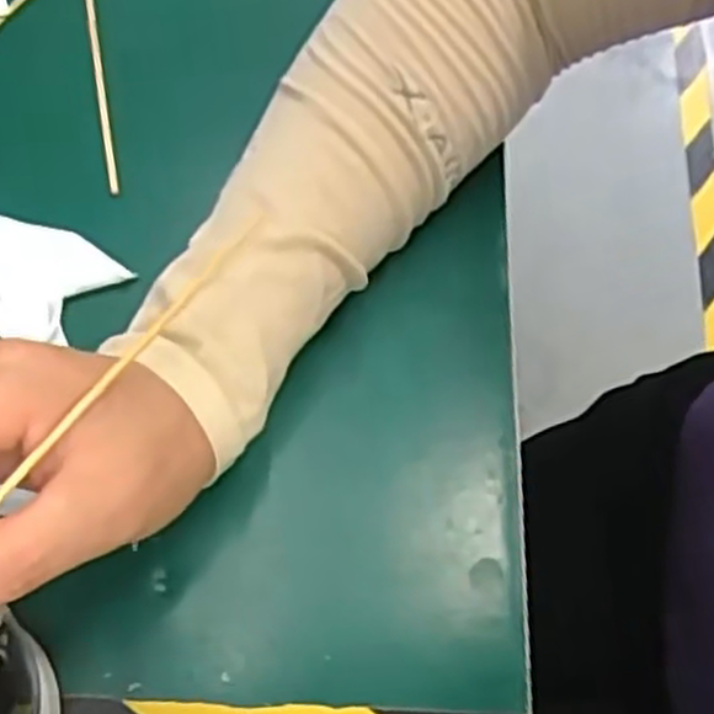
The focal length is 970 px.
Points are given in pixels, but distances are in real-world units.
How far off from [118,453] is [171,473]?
21 mm

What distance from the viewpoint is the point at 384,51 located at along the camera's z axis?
1.081ft

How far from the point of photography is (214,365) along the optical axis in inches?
11.02

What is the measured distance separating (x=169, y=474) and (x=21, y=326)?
103 millimetres

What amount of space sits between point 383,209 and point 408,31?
0.186 ft

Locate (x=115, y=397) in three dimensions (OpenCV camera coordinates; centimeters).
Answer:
(-6.2, 1.1, 24.4)

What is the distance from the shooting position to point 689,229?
1.356m

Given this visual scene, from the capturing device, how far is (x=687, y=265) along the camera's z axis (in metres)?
1.360

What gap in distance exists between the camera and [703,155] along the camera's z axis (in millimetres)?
1365

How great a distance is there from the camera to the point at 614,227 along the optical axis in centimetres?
134.7

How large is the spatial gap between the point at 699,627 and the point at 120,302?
0.910 feet

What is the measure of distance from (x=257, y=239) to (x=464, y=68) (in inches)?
3.66

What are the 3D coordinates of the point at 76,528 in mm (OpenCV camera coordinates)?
(-69, 42, 228)

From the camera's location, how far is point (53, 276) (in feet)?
1.117

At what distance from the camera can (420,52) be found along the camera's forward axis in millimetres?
332

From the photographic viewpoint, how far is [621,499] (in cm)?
49.9

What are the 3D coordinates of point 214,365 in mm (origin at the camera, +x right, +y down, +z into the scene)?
(-42, 3, 280)
